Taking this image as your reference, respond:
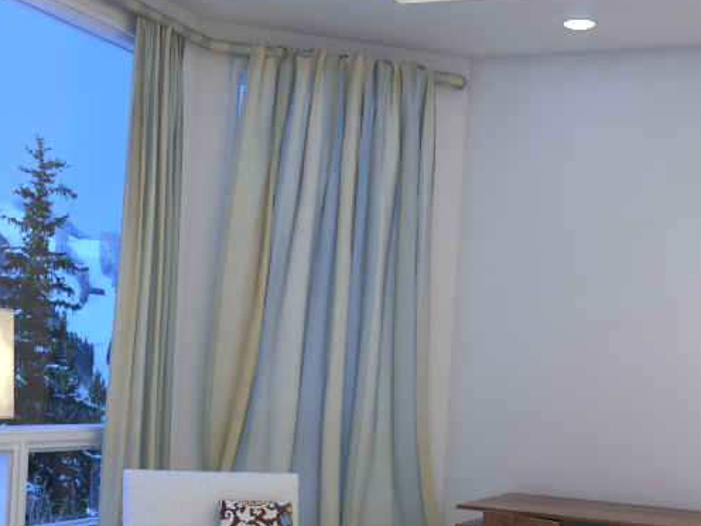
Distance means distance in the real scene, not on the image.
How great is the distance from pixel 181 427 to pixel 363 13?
183 cm

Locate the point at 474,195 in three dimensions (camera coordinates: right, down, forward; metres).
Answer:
(0.55, -0.29, 5.63)

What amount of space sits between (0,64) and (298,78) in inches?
56.5

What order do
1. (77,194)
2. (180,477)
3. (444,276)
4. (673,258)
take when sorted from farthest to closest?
(444,276)
(673,258)
(77,194)
(180,477)

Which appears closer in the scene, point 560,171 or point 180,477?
point 180,477

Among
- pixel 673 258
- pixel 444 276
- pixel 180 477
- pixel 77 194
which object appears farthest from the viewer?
pixel 444 276

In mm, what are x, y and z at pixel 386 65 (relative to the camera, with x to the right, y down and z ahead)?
(152, -829, 5458)

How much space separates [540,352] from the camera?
543cm

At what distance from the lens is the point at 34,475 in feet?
14.2

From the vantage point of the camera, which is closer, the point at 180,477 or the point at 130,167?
the point at 180,477

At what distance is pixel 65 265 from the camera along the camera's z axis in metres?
4.59

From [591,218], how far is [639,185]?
236 mm

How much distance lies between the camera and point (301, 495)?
5232 mm

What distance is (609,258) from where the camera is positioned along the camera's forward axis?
5.35 m

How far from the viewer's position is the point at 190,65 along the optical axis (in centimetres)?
523

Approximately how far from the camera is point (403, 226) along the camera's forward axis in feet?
17.8

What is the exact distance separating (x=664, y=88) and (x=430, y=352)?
148 cm

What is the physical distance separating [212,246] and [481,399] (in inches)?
53.5

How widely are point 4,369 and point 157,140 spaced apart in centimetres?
148

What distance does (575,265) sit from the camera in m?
5.41

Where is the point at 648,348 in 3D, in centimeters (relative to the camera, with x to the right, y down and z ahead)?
(124, 36, 525)

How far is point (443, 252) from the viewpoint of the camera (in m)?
5.61

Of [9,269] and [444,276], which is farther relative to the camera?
[444,276]
